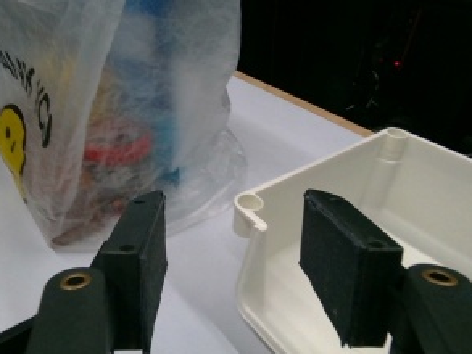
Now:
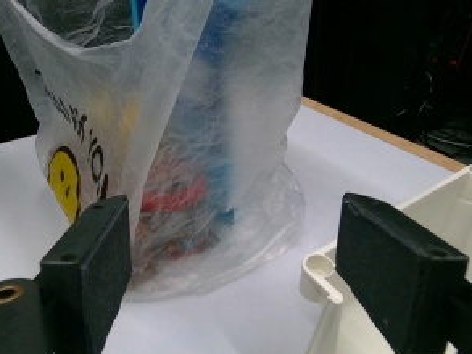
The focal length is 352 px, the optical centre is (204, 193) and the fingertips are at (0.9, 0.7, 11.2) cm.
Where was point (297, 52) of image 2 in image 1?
[231, 5]
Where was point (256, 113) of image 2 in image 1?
[196, 65]
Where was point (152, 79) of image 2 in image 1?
[91, 15]
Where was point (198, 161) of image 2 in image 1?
[142, 112]
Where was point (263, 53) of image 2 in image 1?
[200, 4]
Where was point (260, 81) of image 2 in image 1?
[197, 32]
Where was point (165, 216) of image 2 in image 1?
[110, 167]
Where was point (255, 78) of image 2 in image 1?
[193, 28]
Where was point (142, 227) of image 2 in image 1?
[87, 176]
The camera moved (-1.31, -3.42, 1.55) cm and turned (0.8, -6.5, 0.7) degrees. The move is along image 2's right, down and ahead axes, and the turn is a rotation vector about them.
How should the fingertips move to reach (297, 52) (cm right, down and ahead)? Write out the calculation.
In image 1: (231, 5)
Lens distortion: small
Without the rotation = (231, 5) rotated by (-0.8, 6.5, -0.7) degrees = (269, 8)
Shift in y = 8 - 52 = -44 px
Pixels from centre = 8 - 193 = -185 px
Depth = (focal length * move down - pixels from centre * move ahead) / shift = (352 * (-3.42) - (-185) * 1.55) / (-44) = (-1203.84 - (-286.75)) / (-44) = -917.09 / (-44) = 20.8 cm
Right of the camera = (x - centre x) * depth / focal length = (297 - 204) * 20.8 / 352 = 5.5 cm
Down from the camera = (y - centre y) * depth / focal length = (52 - 193) * 20.8 / 352 = -8.3 cm
From the fingertips = (right, down, depth) - fingertips = (5.5, -8.3, 20.8) - (0.9, 0.7, 11.2) = (4.6, -9.0, 9.6) cm
Would the fingertips close on that exact spot? no
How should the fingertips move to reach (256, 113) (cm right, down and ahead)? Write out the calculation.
In image 1: (196, 65)
Lens distortion: small
Without the rotation = (196, 65) rotated by (-0.8, 6.5, -0.7) degrees = (234, 70)
Shift in y = 70 - 113 = -43 px
Pixels from centre = 70 - 193 = -123 px
Depth = (focal length * move down - pixels from centre * move ahead) / shift = (352 * (-3.42) - (-123) * 1.55) / (-43) = (-1203.84 - (-190.65)) / (-43) = -1013.19 / (-43) = 23.6 cm
Right of the camera = (x - centre x) * depth / focal length = (256 - 204) * 23.6 / 352 = 3.5 cm
Down from the camera = (y - centre y) * depth / focal length = (113 - 193) * 23.6 / 352 = -5.4 cm
From the fingertips = (right, down, depth) - fingertips = (3.5, -5.4, 23.6) - (0.9, 0.7, 11.2) = (2.6, -6.1, 12.4) cm
Would the fingertips close on that exact spot? no
